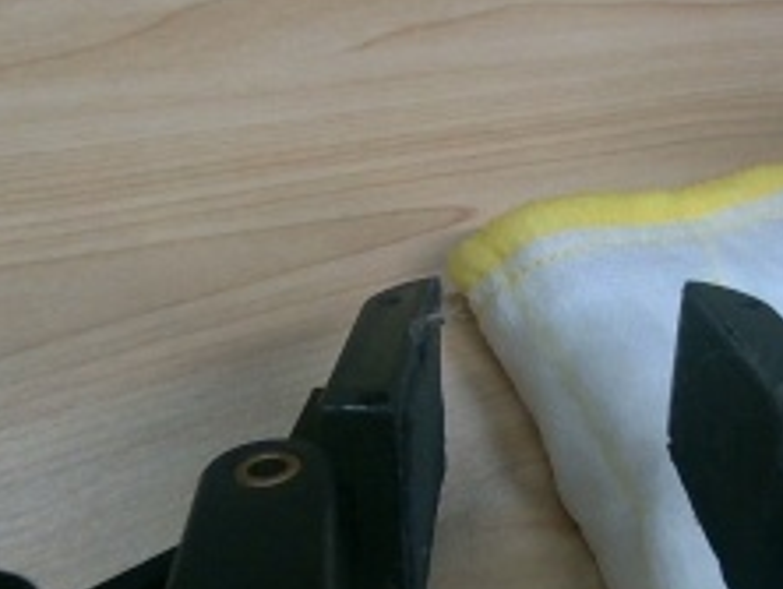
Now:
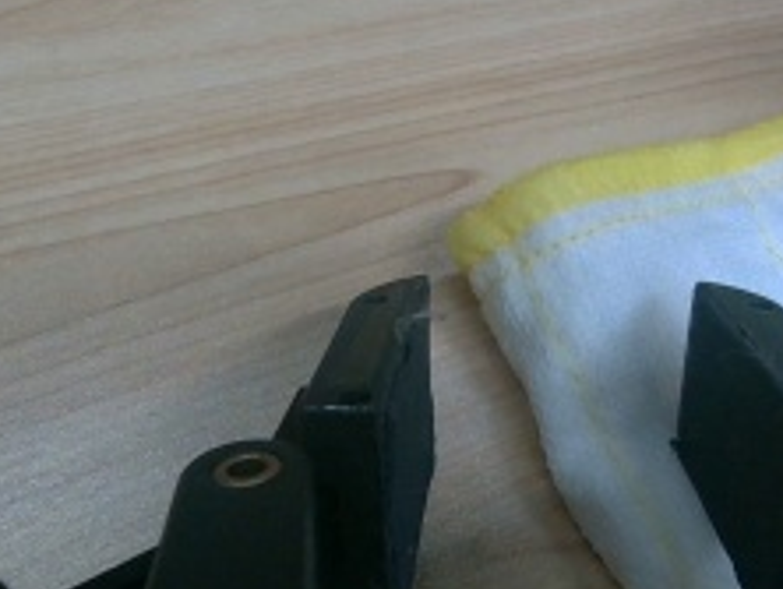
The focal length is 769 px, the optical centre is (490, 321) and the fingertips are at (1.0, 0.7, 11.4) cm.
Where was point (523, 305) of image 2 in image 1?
[515, 314]
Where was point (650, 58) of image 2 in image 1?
[624, 120]
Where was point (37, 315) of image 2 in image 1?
[101, 309]
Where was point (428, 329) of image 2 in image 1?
[440, 332]
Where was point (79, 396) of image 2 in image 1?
[136, 379]
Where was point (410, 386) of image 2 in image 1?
[425, 387]
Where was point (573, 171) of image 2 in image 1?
[551, 205]
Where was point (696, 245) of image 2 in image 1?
[658, 271]
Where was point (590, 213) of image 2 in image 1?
[566, 238]
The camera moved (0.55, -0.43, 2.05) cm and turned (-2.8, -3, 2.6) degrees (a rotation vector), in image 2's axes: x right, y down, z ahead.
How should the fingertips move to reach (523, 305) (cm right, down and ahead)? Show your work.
In image 1: (515, 314)
Lens distortion: small
With the camera's turn undone = (515, 314) rotated by (2.8, 3, -2.6) degrees = (554, 274)
Shift in x = 554 - 523 = 31 px
Pixels from centre = 554 - 490 = 64 px
Depth = (focal length * move right - pixels from centre * move ahead) / shift = (769 * 0.55 - 64 * 2.05) / 31 = (422.95 - 131.2) / 31 = 291.75 / 31 = 9.4 cm
Right of the camera = (x - centre x) * depth / focal length = (523 - 490) * 9.4 / 769 = 0.4 cm
Down from the camera = (y - centre y) * depth / focal length = (305 - 321) * 9.4 / 769 = -0.2 cm
Offset = (right, down, depth) - fingertips = (0.4, -0.2, 9.4) - (1.0, 0.7, 11.4) = (-0.6, -0.9, -2.0) cm
Between the fingers? maybe
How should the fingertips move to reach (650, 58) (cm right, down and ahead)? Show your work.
In image 1: (624, 120)
Lens distortion: small, but the parallax is too slight for a reliable depth
Depth by eye ≈ 15.2 cm
Right of the camera = (x - centre x) * depth / focal length = (650 - 490) * 15.2 / 769 = 3.2 cm
Down from the camera = (y - centre y) * depth / focal length = (58 - 321) * 15.2 / 769 = -5.2 cm
Offset = (right, down, depth) - fingertips = (3.2, -5.2, 15.2) - (1.0, 0.7, 11.4) = (2.2, -5.9, 3.8) cm
Between the fingers? no
